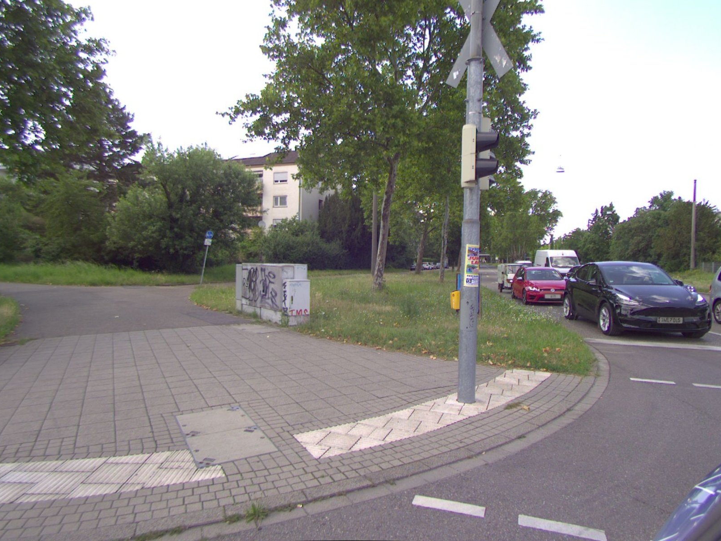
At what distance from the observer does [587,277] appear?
11.9 metres

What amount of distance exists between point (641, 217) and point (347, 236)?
42.8 m

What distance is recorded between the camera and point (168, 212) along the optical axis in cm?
2761

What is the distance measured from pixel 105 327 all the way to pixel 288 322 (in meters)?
4.13

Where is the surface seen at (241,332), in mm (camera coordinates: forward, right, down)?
(9528, -2545, 1262)

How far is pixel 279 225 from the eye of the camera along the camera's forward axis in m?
49.5

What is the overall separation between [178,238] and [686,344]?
86.3 feet

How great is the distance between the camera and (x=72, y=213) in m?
30.1

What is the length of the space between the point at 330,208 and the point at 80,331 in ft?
151

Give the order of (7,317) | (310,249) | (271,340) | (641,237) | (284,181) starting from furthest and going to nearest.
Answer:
(641,237) > (284,181) > (310,249) > (7,317) > (271,340)

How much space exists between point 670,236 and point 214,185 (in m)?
54.0

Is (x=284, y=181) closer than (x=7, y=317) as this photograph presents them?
No

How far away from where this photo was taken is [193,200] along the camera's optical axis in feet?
99.4

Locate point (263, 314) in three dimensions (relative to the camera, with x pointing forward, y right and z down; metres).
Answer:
(11.64, -2.55, 1.09)

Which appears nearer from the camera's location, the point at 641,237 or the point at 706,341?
the point at 706,341

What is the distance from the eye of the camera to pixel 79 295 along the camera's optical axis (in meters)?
16.8

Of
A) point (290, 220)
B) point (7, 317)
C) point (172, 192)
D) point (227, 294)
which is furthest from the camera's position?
point (290, 220)

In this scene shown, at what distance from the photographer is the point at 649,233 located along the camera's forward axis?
62238mm

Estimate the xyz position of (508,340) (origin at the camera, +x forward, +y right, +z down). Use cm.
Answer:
(797, 260, 118)

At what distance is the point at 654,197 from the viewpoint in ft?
211

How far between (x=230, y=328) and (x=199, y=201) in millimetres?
20783

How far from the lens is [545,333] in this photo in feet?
28.1

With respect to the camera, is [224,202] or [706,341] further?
[224,202]
